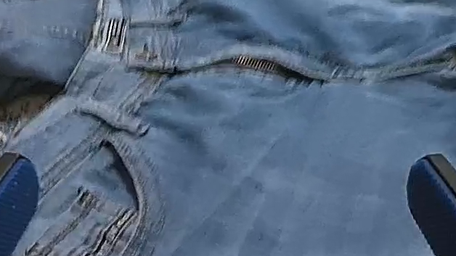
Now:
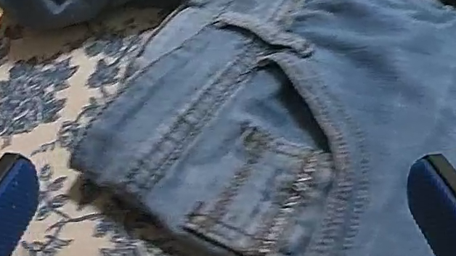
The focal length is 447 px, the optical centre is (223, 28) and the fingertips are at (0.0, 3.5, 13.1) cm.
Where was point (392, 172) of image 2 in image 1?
[184, 228]
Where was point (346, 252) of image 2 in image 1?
out of view
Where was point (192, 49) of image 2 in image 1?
[54, 131]
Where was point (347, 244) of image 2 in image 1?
out of view
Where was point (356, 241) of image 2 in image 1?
out of view
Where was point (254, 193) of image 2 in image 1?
[76, 239]
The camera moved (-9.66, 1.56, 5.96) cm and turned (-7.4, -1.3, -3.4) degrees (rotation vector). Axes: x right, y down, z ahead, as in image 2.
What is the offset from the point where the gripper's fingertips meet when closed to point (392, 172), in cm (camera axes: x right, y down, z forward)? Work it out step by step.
Same point in image 1: (184, 228)
Lens distortion: too large to triangulate
Depth by eye ≈ 18.0 cm
Right of the camera ≈ 7.5 cm
Down from the camera ≈ 6.4 cm
Offset = (right, down, depth) - fingertips = (7.5, 6.4, 18.0) - (0.0, 3.5, 13.1) = (7.5, 2.9, 4.9) cm
Would the fingertips close on that exact spot? no
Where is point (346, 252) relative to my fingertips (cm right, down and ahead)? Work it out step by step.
Same point in image 1: out of view, so can't triangulate
Depth by eye ≈ 15.2 cm
Right of the camera ≈ 4.7 cm
Down from the camera ≈ 8.7 cm
Offset = (right, down, depth) - fingertips = (4.7, 8.7, 15.2) - (0.0, 3.5, 13.1) = (4.7, 5.2, 2.1) cm
Would the fingertips close on that exact spot? no
